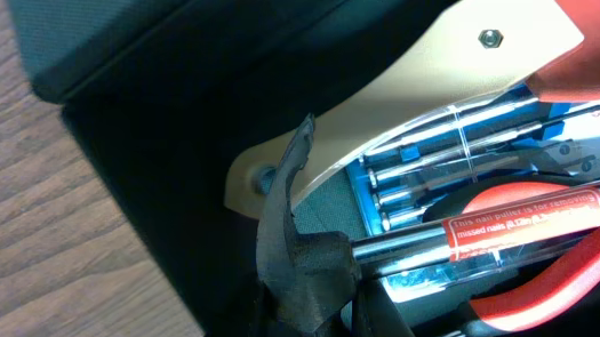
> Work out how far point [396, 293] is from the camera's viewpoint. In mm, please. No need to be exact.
159
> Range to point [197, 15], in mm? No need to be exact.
91
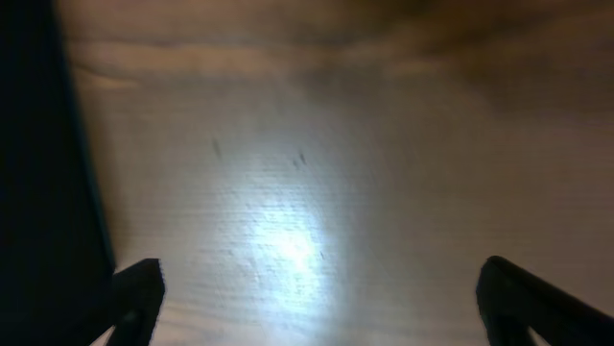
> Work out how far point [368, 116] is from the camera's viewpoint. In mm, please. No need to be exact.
166
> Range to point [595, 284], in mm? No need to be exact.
173
